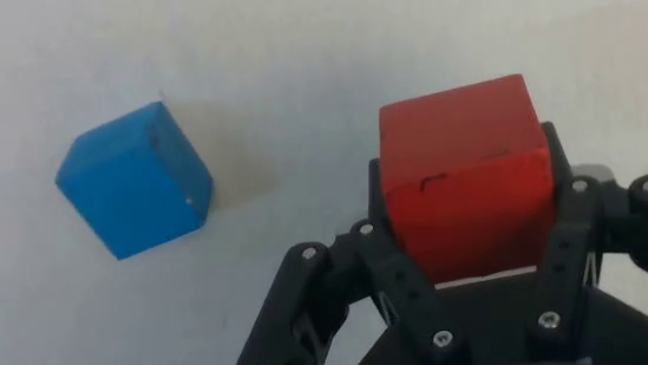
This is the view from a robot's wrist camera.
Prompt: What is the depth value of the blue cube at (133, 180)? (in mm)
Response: The blue cube at (133, 180) sits about 332 mm away.

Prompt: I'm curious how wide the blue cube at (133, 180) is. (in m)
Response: Around 0.065 m, I'd say.

